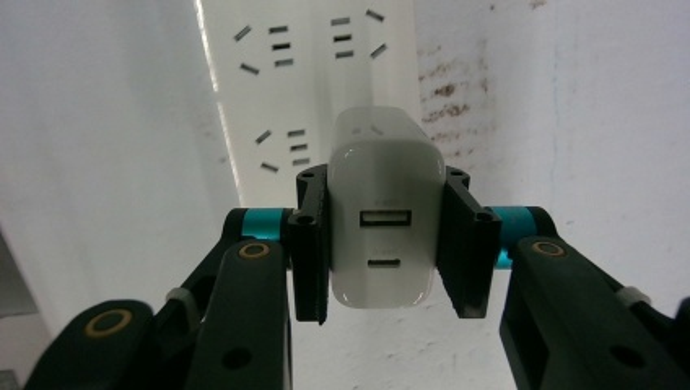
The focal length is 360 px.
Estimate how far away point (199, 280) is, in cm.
7.6
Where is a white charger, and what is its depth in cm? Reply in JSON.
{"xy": [386, 166], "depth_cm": 9.1}
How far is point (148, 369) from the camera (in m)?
0.054
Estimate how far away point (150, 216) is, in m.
0.189
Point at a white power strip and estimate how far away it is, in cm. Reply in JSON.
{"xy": [310, 59], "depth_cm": 14.5}
